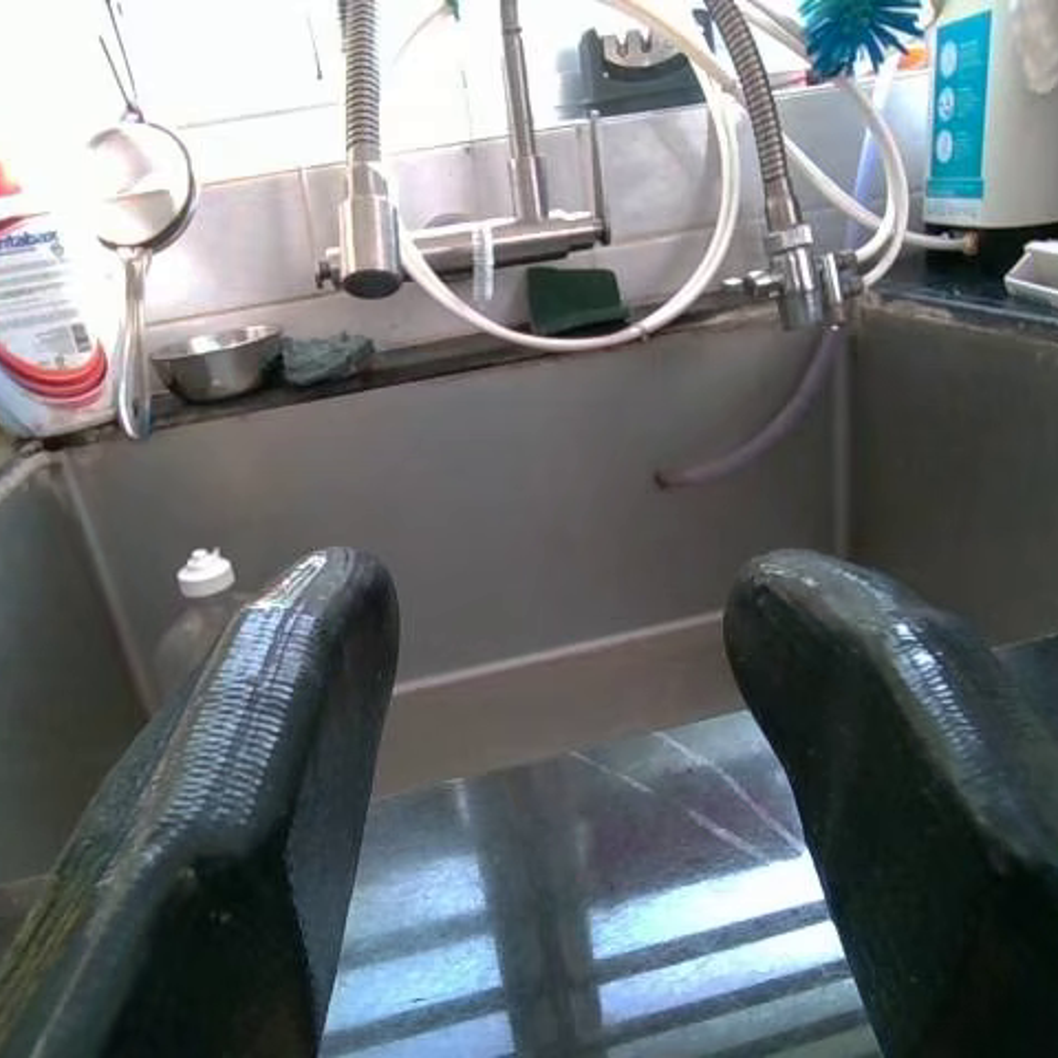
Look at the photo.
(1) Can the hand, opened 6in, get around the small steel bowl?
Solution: yep
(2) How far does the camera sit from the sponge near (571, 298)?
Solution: Around 23.6in.
